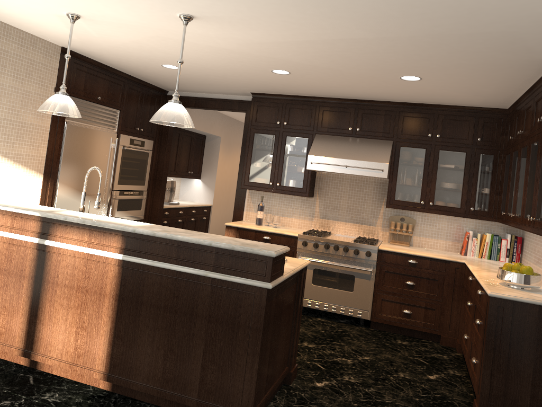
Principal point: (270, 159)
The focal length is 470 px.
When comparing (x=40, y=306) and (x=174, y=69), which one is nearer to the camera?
(x=40, y=306)

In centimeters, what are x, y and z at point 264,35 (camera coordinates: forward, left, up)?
(358, 5, 94)

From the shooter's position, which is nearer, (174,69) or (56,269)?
(56,269)

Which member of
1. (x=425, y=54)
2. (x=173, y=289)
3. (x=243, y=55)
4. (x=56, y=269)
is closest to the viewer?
(x=173, y=289)

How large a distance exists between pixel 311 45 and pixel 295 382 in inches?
102

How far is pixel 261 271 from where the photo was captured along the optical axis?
2.76m

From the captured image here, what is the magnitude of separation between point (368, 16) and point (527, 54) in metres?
1.25

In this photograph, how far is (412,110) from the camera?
18.0ft

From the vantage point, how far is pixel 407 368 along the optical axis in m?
4.13

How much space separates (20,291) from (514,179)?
4.35 metres

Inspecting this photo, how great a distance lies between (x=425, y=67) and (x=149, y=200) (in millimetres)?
4283

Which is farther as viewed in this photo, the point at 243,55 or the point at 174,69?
the point at 174,69

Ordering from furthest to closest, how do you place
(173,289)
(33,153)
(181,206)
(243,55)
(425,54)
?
(181,206), (33,153), (243,55), (425,54), (173,289)

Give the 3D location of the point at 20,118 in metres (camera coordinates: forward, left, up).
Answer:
(4.38, 2.34, 0.38)

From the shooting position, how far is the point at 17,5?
3.56 meters

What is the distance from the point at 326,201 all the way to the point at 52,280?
3581 mm

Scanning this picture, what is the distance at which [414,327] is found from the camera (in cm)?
500

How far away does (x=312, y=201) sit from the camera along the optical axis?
19.8 feet

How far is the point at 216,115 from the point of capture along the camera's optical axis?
8.38 metres

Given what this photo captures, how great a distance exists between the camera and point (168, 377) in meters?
2.88

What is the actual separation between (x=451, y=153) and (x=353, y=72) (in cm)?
174

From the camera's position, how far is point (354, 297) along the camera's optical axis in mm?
5195

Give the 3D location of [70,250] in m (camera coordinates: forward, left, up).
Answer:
(3.15, 1.35, -0.61)
